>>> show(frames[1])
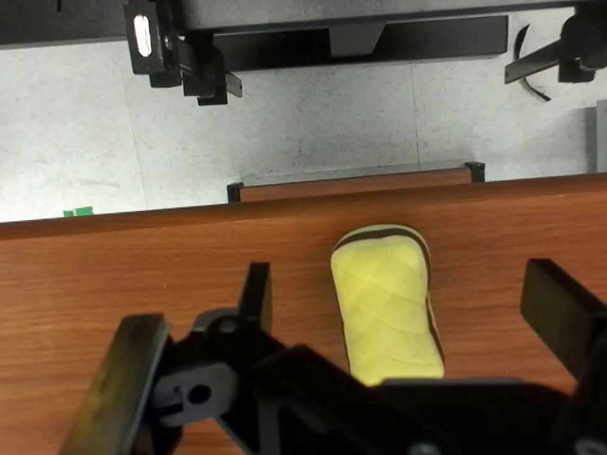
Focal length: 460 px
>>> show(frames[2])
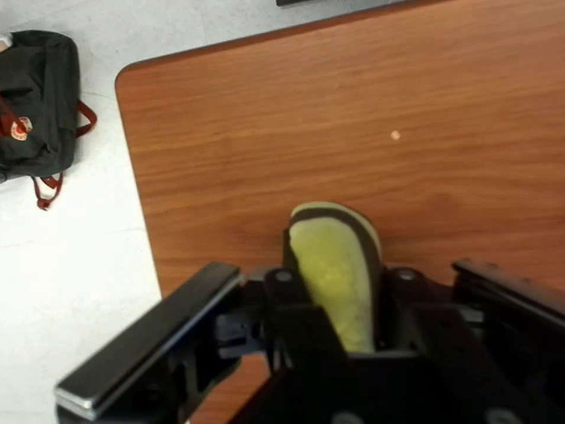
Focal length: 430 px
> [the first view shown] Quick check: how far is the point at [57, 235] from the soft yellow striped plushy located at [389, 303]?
18.8 cm
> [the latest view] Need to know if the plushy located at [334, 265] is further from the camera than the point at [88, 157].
no
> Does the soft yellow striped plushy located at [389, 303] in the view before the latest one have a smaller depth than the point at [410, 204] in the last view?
yes
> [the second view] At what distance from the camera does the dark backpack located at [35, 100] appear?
101.9 cm
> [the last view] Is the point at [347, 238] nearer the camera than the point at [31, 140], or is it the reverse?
the point at [347, 238]
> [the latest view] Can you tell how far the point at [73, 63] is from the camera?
106.2 cm
